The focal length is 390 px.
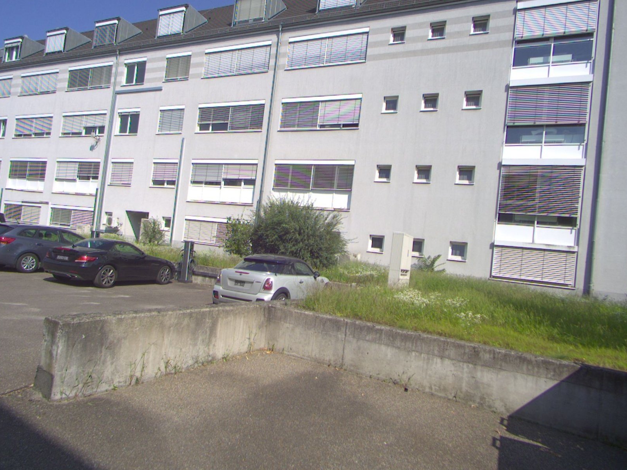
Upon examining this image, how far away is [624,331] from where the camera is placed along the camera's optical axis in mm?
6799

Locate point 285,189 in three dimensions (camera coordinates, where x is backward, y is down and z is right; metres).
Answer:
(-19.42, -2.19, -1.44)

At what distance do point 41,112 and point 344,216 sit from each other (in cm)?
2362

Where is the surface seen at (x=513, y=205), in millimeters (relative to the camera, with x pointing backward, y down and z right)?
(-15593, -1113, 7762)

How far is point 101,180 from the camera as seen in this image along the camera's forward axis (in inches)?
942

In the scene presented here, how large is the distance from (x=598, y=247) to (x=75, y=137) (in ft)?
95.2

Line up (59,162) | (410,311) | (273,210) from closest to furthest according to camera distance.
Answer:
1. (410,311)
2. (273,210)
3. (59,162)

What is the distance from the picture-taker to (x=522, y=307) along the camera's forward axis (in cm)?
823

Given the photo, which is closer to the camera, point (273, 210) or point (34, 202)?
point (273, 210)

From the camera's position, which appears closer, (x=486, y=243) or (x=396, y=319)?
(x=396, y=319)

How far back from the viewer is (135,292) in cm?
1016

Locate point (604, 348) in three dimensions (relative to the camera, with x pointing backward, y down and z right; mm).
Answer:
(-5263, 1438, 3807)

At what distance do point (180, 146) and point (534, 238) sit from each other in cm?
1809

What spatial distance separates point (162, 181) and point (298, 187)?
28.2ft

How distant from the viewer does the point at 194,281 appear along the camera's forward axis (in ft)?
46.3

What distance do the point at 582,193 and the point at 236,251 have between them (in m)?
13.8

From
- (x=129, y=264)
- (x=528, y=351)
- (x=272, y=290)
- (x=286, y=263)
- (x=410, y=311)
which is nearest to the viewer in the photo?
(x=528, y=351)

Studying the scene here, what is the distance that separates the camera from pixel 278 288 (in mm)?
8064

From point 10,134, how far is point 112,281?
25.5 meters

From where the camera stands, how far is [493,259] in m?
15.7

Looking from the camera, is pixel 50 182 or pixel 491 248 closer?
pixel 491 248

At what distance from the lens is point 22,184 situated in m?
27.0

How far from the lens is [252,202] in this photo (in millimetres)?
19994
